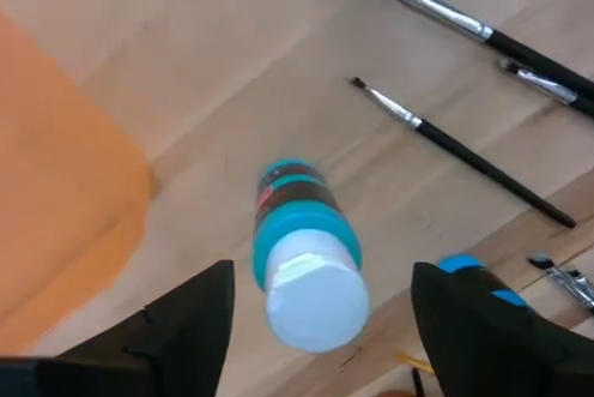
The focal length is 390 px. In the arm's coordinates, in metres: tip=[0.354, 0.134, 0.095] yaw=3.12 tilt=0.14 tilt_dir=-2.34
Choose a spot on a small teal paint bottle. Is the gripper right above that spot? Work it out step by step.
Small teal paint bottle: pixel (309, 270)
Going straight down, the gripper lands at: (324, 286)
Gap right in the image ≈ -0.006 m
Gap up in the image ≈ 0.010 m
Image right, in the arm's axes = (cos(yaw), sin(yaw)) = (cos(3.12), sin(3.12)) = (-1.000, 0.022)
Image up, in the arm's axes = (-sin(yaw), cos(yaw)) = (-0.022, -1.000)
Move = gap right × image right + gap up × image up = -0.006 × (-1.000, 0.022) + 0.010 × (-0.022, -1.000) = (0.006, -0.010) m
New position = tip + move = (0.354, 0.134) + (0.006, -0.010) = (0.360, 0.124) m
Distance to move = √(0.006² + (-0.010)²) = 0.012 m
Lined up (within 0.02 m)? 0.012 < 0.02, so yes
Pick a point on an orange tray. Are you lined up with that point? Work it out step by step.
Orange tray: pixel (0, 180)
Going straight down, the gripper lands at: (324, 286)
Gap right in the image ≈ -0.136 m
Gap up in the image ≈ 0.020 m
Image right, in the arm's axes = (cos(yaw), sin(yaw)) = (cos(3.12), sin(3.12)) = (-1.000, 0.022)
Image up, in the arm's axes = (-sin(yaw), cos(yaw)) = (-0.022, -1.000)
Move = gap right × image right + gap up × image up = -0.136 × (-1.000, 0.022) + 0.020 × (-0.022, -1.000) = (0.136, -0.023) m
New position = tip + move = (0.354, 0.134) + (0.136, -0.023) = (0.490, 0.111) m
Distance to move = √(0.136² + (-0.023)²) = 0.138 m
Lined up (within 0.02 m)? 0.138 ≥ 0.02, so no
